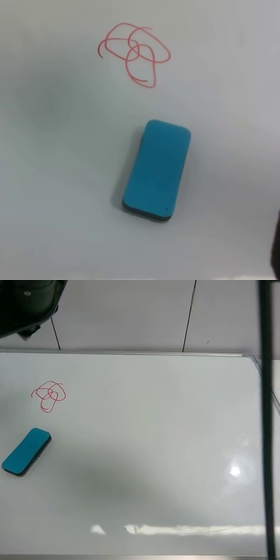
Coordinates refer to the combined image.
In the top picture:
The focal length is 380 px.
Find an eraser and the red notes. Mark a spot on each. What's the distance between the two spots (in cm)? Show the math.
Eraser: at (156, 170), depth: about 39.9 cm
Red notes: at (136, 52), depth: about 48.5 cm
Difference across the image: about 14.4 cm
Depth difference = 48.5 - 39.9 = 8.6 cm
Distance = sqrt(difference across the image^2 + depth difference^2) = sqrt(14.4^2 + 8.6^2) = 16.8 cm
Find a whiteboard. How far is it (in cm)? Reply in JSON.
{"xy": [12, 157], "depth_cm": 41.3}
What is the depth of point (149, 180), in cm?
39.3
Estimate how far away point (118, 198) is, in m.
0.397
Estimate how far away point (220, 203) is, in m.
0.399
